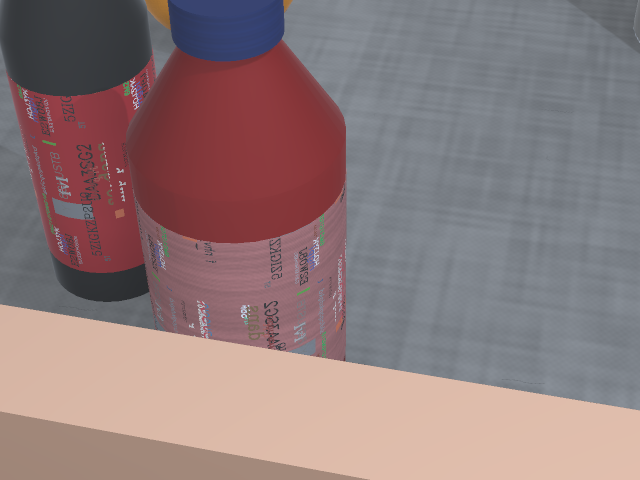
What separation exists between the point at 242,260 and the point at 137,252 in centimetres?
10.5

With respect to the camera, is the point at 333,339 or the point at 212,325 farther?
the point at 333,339

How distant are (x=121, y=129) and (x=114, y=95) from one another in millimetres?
14

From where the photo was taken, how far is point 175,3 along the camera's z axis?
280 mm

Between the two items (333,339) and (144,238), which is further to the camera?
(333,339)

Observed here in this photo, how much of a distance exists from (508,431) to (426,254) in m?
0.28

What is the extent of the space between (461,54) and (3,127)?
21.8cm

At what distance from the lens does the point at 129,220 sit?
1.285 feet

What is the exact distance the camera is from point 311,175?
0.30m

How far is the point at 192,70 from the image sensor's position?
11.42 inches

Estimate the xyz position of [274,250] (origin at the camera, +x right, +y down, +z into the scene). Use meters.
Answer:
(-0.013, 0.003, 0.308)

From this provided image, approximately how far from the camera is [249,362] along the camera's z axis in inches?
6.50

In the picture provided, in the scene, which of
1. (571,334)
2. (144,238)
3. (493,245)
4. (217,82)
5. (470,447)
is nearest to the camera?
(470,447)

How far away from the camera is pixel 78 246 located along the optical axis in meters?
0.40

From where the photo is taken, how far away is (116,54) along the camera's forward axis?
35.0cm

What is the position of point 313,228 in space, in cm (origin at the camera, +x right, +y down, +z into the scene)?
(-0.2, -0.3, 31.1)

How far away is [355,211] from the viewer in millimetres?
451
